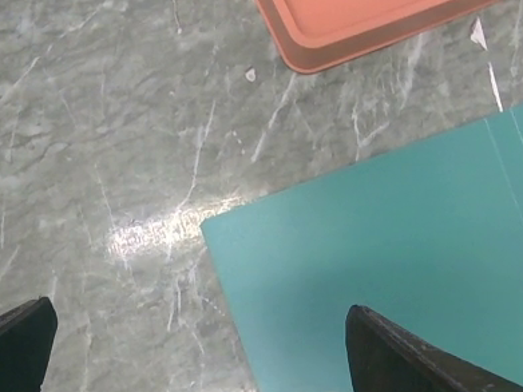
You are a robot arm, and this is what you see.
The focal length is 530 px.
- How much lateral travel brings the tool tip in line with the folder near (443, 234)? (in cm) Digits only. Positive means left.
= -17.7
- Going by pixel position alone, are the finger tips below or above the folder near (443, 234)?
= below
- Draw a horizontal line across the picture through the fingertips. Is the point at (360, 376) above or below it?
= below
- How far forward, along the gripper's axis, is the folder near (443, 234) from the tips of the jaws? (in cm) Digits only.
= 18.6
